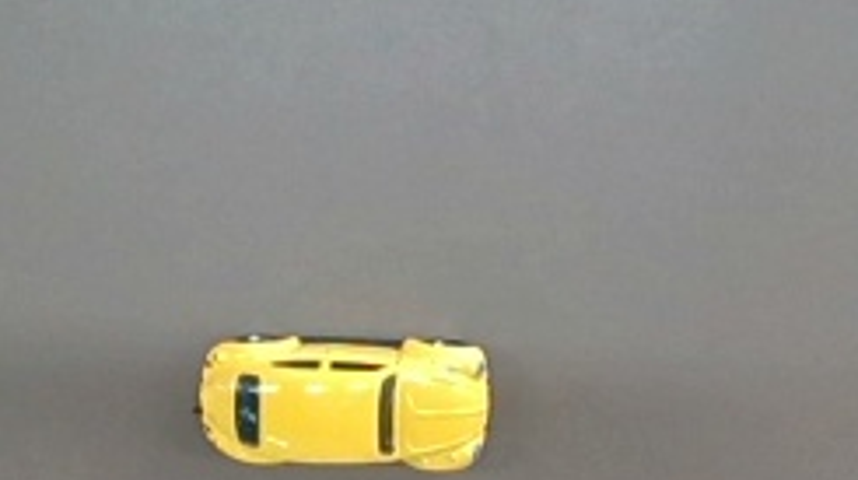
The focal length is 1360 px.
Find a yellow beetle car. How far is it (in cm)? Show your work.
Pixel: (285, 397)
Opposite edges: (201, 400), (488, 407)
Span in pixels = √((488 − 201)² + (407 − 400)²) = 287 px
True span ≈ 10.0 cm
Distance from the camera = focal length × true span ÷ span in pixels = 1360 × 10.0 ÷ 287 = 47.4 cm
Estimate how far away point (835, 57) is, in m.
0.483
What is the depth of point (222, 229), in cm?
49.7
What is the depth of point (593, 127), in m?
0.489
